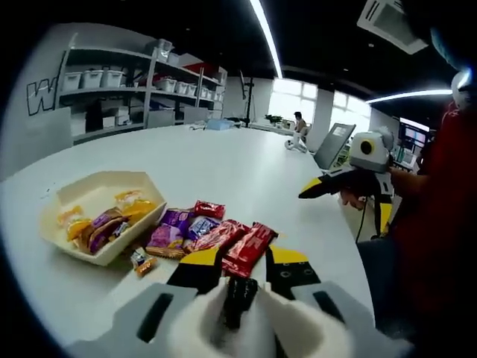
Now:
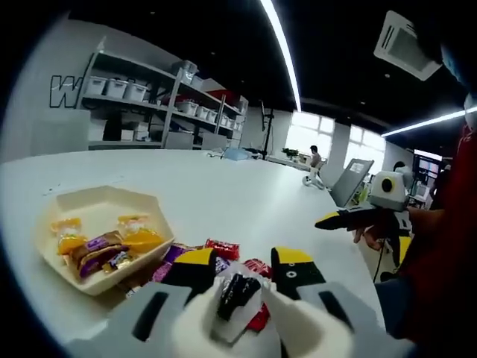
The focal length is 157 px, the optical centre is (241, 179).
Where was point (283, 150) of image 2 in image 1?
[266, 116]
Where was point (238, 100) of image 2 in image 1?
[217, 71]
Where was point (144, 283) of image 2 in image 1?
[145, 245]
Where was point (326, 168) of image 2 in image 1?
[311, 133]
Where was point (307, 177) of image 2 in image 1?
[289, 141]
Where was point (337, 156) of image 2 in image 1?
[322, 121]
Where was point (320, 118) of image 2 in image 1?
[303, 84]
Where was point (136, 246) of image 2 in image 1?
[134, 215]
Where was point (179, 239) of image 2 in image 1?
[171, 205]
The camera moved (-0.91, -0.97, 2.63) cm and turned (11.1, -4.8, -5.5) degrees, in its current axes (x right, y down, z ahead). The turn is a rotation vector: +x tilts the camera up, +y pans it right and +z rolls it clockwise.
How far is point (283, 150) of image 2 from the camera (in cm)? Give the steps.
Match in image 1: (266, 116)
Lens distortion: small
With the camera's turn undone = (266, 116) rotated by (-11.1, 4.8, 5.5) degrees = (282, 151)
Disparity in x = 282 − 283 = -1 px, too small to triangulate
Estimated depth ≈ 380.0 cm
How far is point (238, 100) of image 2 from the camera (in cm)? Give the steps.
Match in image 1: (217, 71)
Lens distortion: too large to triangulate
Estimated depth ≈ 450.0 cm
